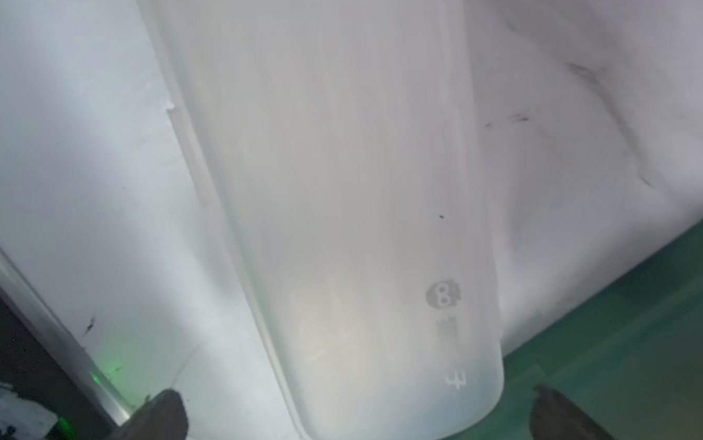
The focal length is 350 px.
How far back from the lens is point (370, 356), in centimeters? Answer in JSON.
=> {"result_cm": 11.5}
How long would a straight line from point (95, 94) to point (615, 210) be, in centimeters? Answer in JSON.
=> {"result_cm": 16.7}
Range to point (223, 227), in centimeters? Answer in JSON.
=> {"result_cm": 11.6}
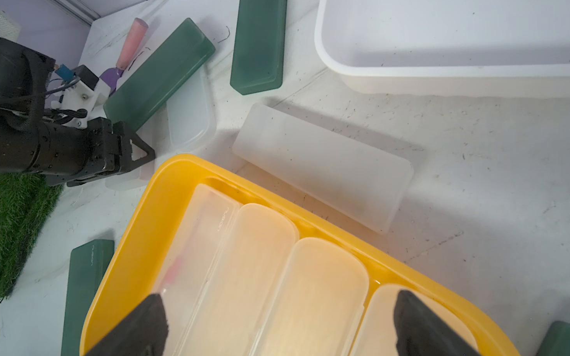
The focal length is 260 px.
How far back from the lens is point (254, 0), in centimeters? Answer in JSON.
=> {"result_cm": 36.1}
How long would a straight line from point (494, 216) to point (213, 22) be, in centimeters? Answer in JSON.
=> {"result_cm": 45.5}
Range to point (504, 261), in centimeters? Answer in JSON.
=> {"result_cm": 22.0}
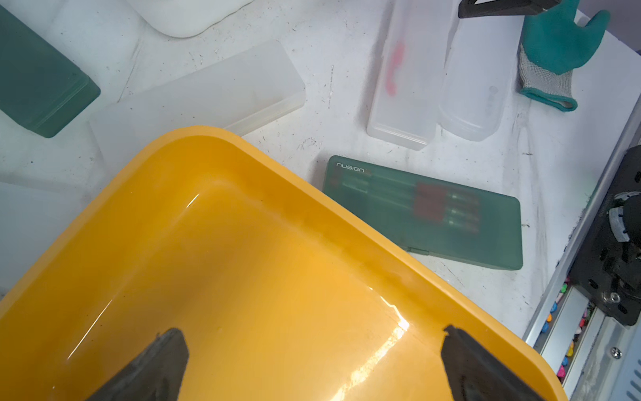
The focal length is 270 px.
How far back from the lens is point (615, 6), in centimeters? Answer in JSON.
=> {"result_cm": 39.6}
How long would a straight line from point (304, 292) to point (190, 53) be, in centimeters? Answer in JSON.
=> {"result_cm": 27.0}
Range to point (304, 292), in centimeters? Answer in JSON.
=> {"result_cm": 24.7}
